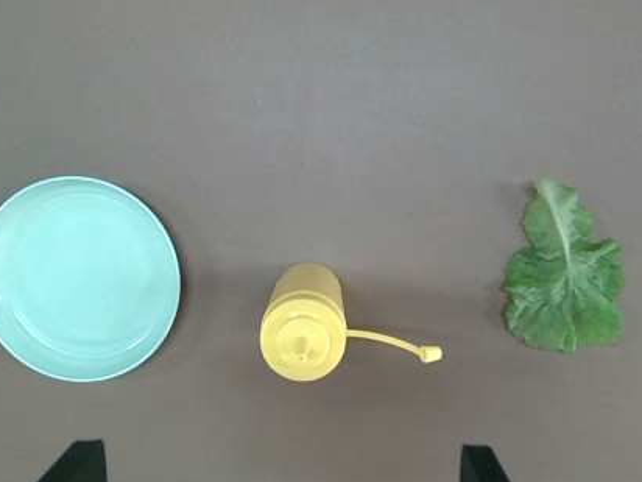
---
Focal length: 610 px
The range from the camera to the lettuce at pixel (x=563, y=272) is 56.6 centimeters.
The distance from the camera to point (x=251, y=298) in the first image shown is 59.7 centimeters.
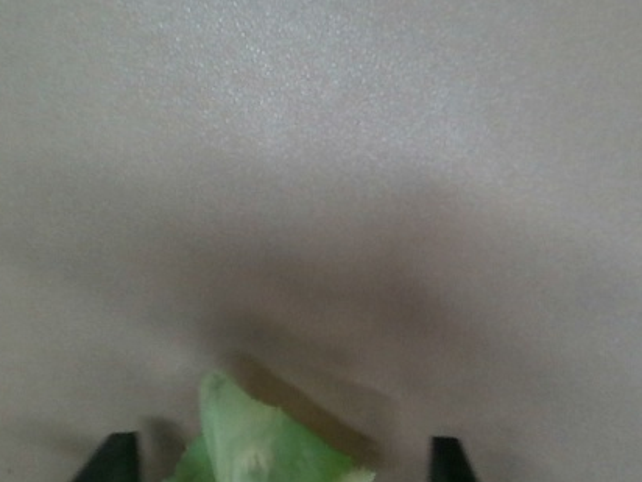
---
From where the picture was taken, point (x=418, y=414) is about 16.3 centimeters away.
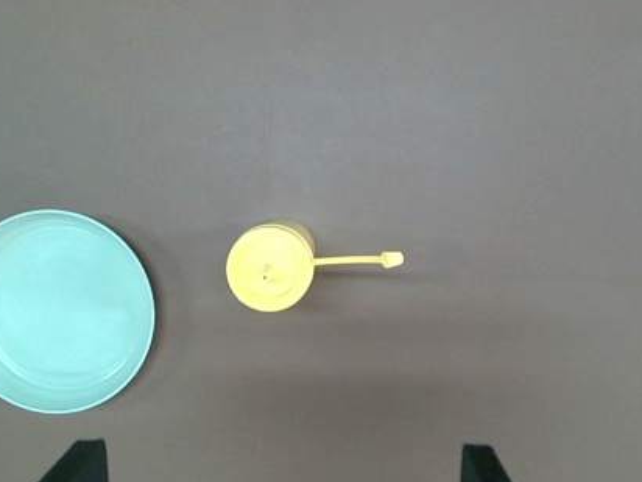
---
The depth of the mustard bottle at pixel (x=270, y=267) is 43.0 centimeters.
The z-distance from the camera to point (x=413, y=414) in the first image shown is 60.4 centimeters.
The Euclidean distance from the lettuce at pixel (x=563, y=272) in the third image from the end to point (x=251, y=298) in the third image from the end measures 30.0 centimeters.
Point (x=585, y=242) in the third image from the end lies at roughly 56.7 centimeters from the camera.
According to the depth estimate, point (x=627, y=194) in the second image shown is 15.4 centimeters from the camera.
